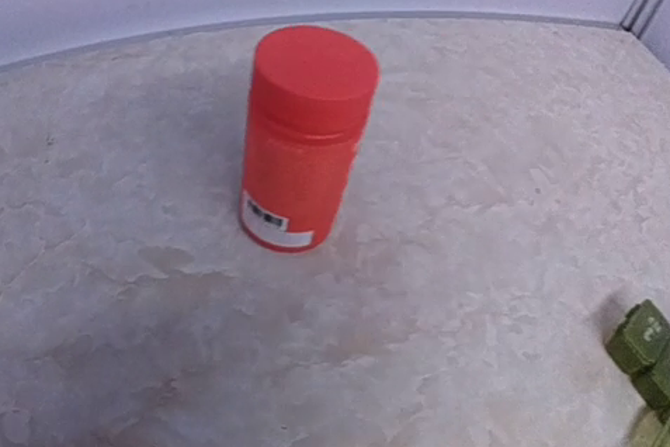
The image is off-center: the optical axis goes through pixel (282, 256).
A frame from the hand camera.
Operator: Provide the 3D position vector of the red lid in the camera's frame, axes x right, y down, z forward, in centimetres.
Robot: 1.2, -7.0, 18.2
